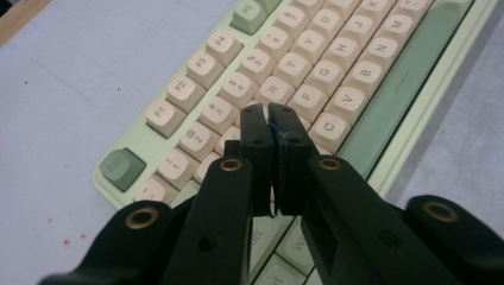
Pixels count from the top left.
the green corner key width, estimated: 0.8in
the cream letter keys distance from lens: 5.7in
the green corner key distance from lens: 5.4in
